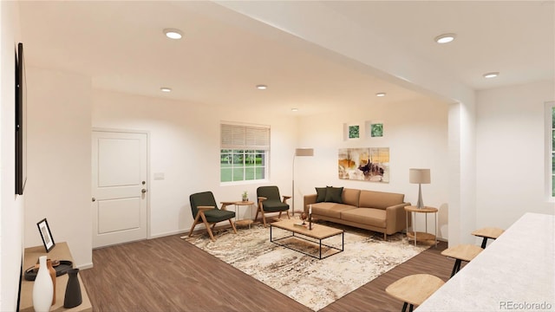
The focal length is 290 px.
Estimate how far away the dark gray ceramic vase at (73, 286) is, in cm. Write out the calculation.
Opposite edges: (72, 268), (72, 308)
True size ≈ 24.1 cm
Size in the image = 308 - 268 = 40 px
Distance from the camera = focal length · true size / size in the image = 290 · 24.1 / 40 = 174.7 cm
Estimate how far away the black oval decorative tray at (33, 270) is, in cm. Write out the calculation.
Opposite edges: (23, 274), (73, 265)
True size ≈ 39.6 cm
Size in the image = √((73 - 23)² + (274 - 265)²) = 51 px
Distance from the camera = focal length · true size / size in the image = 290 · 39.6 / 51 = 225.2 cm
